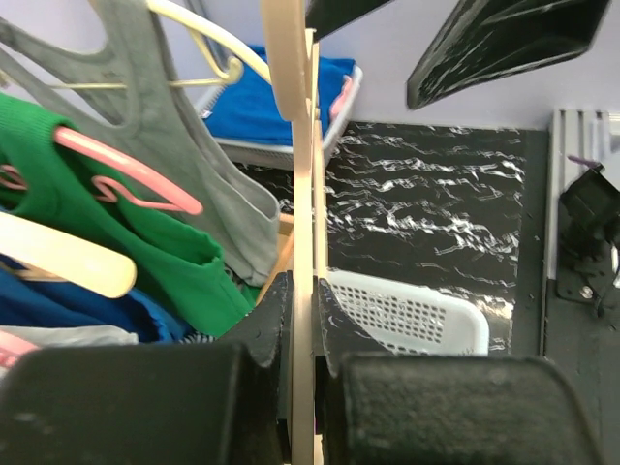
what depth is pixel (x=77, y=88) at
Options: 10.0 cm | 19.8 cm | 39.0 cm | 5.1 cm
39.0 cm
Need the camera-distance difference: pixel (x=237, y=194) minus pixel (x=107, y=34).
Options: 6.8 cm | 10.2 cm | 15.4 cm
15.4 cm
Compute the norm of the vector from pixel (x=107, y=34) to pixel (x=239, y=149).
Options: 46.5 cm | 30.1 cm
46.5 cm
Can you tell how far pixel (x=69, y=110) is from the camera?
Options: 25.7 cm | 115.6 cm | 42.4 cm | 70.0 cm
42.4 cm
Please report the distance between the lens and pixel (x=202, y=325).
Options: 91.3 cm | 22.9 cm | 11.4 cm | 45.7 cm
45.7 cm
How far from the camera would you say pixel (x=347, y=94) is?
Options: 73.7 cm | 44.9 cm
73.7 cm
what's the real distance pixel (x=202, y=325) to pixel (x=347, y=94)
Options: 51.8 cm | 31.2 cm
51.8 cm
